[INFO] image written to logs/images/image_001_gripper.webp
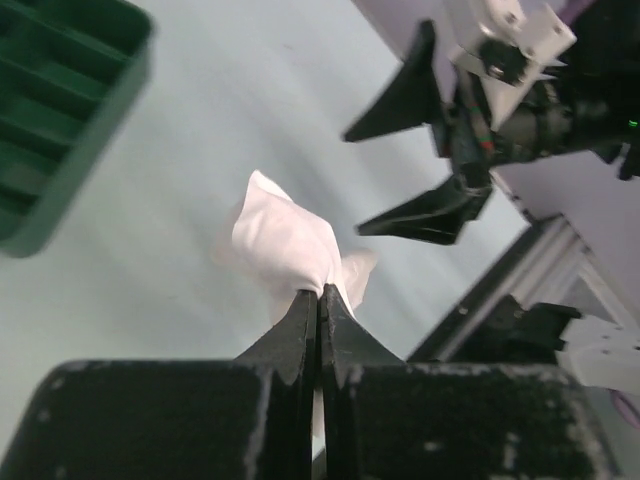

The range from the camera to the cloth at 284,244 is 14.7 cm.
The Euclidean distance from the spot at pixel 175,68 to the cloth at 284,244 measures 47.4 cm.
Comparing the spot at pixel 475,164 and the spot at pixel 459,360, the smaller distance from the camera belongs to the spot at pixel 475,164.
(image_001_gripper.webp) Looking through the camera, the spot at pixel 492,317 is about 57.6 cm away.
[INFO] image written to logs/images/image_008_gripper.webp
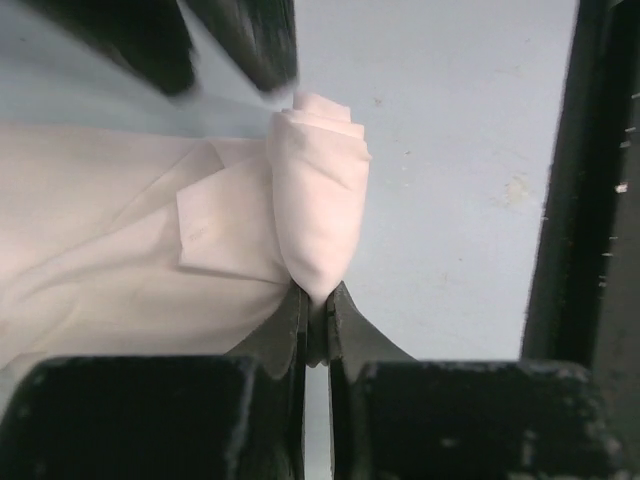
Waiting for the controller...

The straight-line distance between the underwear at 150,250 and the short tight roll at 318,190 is 6.5 cm.
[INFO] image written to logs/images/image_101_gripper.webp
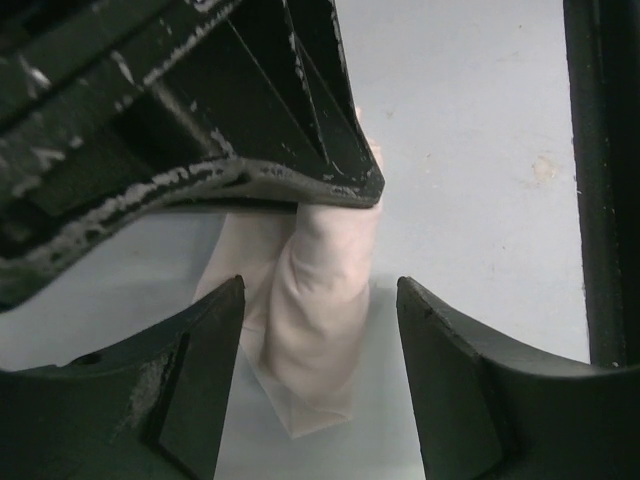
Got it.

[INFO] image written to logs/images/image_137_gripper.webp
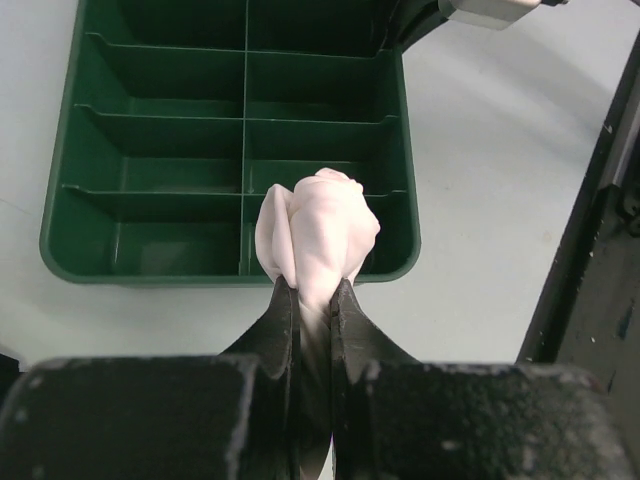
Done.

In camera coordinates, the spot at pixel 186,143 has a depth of 32.1 cm.
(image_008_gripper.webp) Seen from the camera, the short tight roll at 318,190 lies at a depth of 12.5 cm.
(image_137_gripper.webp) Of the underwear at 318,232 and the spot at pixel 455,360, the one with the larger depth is the spot at pixel 455,360.
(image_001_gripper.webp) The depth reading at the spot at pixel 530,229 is 66.8 cm.
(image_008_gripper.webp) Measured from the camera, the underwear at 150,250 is 14.0 cm away.
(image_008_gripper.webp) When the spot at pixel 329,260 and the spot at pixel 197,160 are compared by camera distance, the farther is the spot at pixel 197,160.
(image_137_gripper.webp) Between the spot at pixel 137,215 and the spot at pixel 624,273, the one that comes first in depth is the spot at pixel 137,215.
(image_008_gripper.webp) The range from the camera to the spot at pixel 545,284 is 18.5 cm.
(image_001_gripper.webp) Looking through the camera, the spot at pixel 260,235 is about 14.7 cm away.
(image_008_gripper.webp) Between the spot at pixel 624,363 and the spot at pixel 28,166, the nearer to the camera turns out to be the spot at pixel 28,166.
